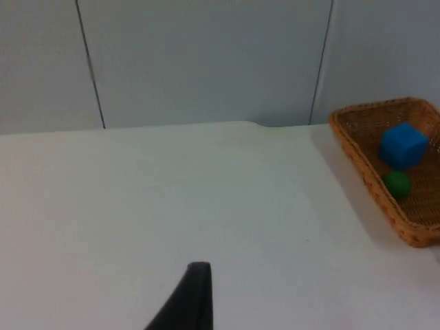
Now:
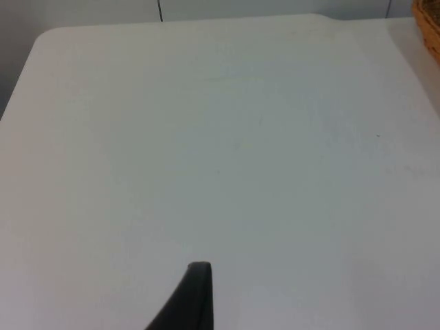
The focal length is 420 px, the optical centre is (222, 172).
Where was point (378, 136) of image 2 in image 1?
[305, 242]
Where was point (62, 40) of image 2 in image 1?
[2, 149]
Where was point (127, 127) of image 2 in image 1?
[65, 241]
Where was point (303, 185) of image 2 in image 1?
[239, 297]
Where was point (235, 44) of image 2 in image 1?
[174, 150]
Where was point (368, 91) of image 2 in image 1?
[295, 196]
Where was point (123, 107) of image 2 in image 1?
[62, 219]
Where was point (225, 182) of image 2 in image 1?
[163, 297]
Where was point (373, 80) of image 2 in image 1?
[299, 185]
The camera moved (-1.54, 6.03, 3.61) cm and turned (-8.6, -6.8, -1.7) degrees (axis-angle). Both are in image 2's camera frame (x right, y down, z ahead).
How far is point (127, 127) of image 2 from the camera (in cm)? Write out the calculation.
Match in image 1: (65, 241)
Lens distortion: small
Corrected for the turn = (65, 241) rotated by (8.6, 6.8, 1.7) degrees = (120, 172)
Disparity in y = 172 - 127 = 45 px
Pixels from centre = 172 - 172 = 0 px
Depth = (focal length * move down - pixels from centre * move ahead) / disparity = (420 * 6.03 - 0 * 3.61) / 45 = (2532.6 - 0) / 45 = 2532.6 / 45 = 56.3 cm
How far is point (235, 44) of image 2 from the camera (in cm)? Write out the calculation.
Match in image 1: (174, 150)
Lens distortion: small
Corrected for the turn = (174, 150) rotated by (8.6, 6.8, 1.7) degrees = (225, 85)
Disparity in y = 85 - 44 = 41 px
Pixels from centre = 85 - 172 = -87 px
Depth = (focal length * move down - pixels from centre * move ahead) / disparity = (420 * 6.03 - (-87) * 3.61) / 41 = (2532.6 - (-314.07)) / 41 = 2846.67 / 41 = 69.4 cm
